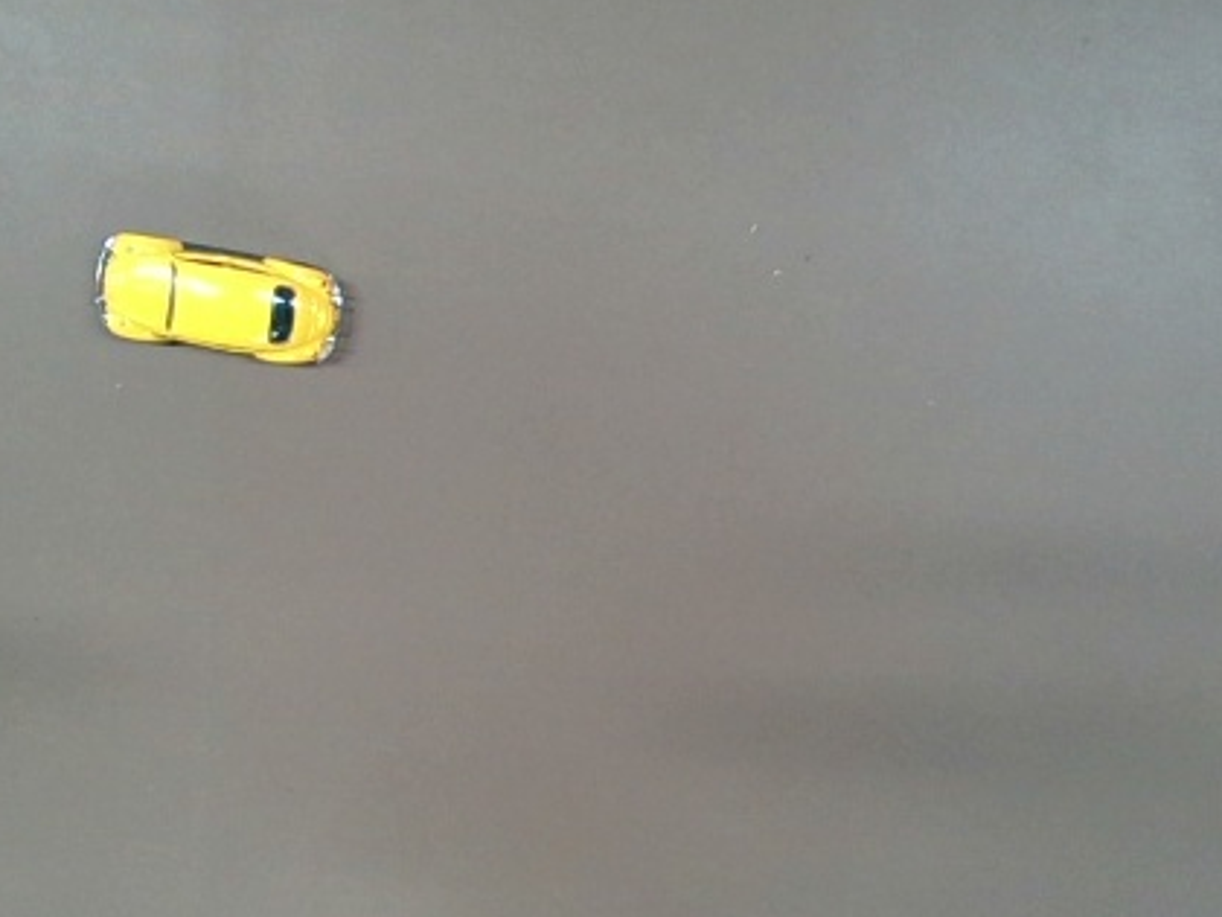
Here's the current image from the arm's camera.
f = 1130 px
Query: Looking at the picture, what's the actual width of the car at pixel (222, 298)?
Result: Roughly 1.6 in.
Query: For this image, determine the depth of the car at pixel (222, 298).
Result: 19.6 in from the camera.
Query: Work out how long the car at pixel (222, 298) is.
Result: close to 4.3 in
